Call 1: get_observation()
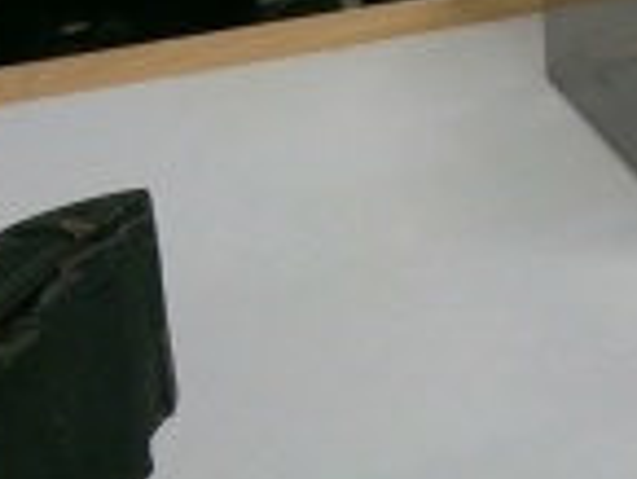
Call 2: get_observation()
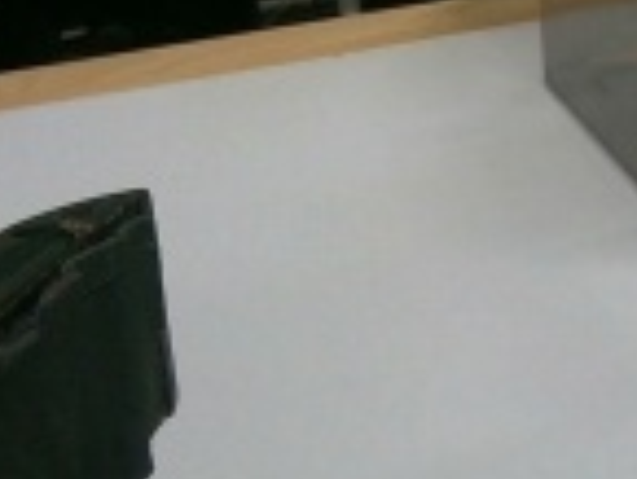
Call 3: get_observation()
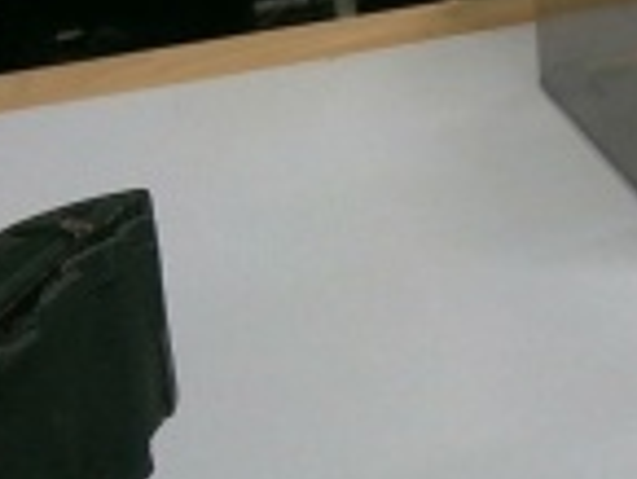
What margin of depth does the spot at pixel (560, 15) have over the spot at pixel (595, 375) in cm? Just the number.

9.6

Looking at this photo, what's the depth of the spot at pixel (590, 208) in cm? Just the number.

30.6

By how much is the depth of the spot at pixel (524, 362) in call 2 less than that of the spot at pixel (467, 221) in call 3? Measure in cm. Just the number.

6.1

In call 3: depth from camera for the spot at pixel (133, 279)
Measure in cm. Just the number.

9.2

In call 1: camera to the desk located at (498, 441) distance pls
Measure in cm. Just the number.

22.7

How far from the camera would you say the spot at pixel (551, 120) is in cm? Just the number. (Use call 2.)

35.8

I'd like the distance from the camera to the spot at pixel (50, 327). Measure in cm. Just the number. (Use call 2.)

8.0

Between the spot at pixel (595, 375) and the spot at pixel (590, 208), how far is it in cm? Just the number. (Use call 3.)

8.1

